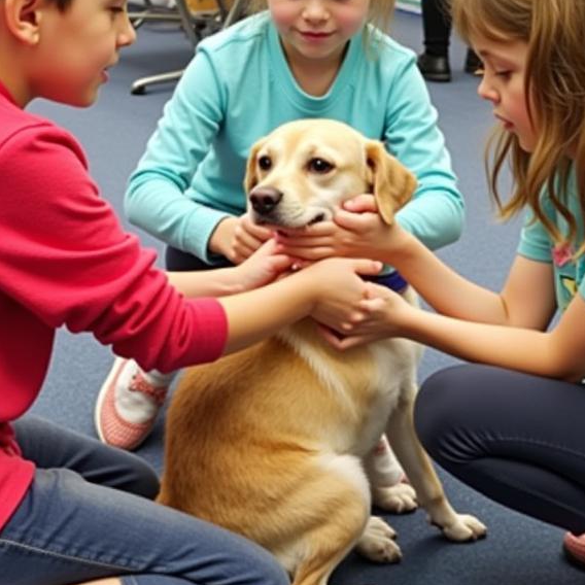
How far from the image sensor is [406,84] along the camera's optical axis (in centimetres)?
213

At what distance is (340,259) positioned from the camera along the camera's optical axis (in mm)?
1659

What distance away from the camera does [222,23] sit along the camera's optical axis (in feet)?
18.3

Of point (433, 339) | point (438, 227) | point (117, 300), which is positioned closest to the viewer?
point (117, 300)

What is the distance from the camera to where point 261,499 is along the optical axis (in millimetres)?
1621

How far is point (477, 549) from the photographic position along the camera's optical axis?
1860mm

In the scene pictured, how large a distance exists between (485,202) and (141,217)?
173cm

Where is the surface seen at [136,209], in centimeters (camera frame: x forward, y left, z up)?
(208, 26, 14)

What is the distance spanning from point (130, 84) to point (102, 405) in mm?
3128

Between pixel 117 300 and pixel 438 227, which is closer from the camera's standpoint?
pixel 117 300

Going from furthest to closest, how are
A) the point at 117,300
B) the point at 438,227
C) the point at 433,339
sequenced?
1. the point at 438,227
2. the point at 433,339
3. the point at 117,300

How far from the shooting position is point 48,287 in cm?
137

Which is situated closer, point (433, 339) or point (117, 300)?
point (117, 300)

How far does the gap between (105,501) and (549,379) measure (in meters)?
0.59

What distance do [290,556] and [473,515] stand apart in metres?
0.41

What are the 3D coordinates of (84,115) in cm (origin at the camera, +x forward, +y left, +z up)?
(459, 77, 65)

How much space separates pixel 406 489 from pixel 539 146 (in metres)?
0.71

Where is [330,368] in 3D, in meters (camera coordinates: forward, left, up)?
(1.69, -0.05, -0.10)

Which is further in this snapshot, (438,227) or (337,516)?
(438,227)

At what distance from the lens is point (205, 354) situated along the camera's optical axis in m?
1.50

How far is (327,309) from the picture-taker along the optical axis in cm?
162

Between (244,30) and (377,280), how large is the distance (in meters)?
0.53

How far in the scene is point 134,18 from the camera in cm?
600
